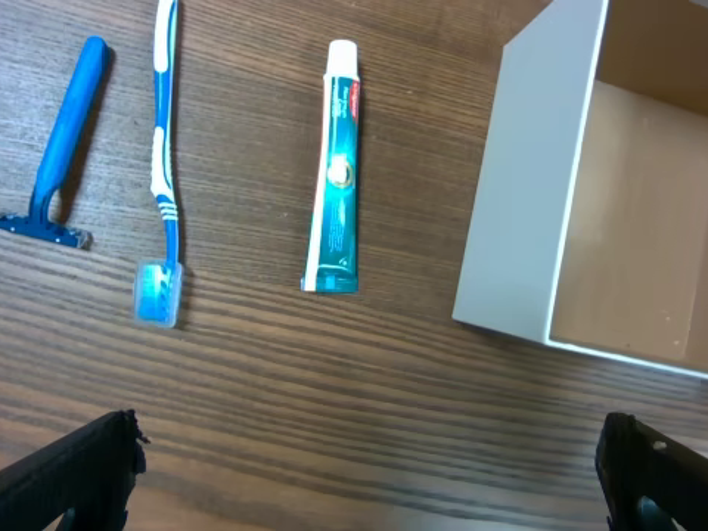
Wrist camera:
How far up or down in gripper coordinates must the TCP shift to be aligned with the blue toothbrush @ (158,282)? It's 1.9 inches down in the gripper's frame.
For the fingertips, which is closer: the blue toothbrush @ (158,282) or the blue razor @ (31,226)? That's the blue toothbrush.
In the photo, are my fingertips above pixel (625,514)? Yes.
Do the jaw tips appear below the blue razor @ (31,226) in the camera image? Yes.
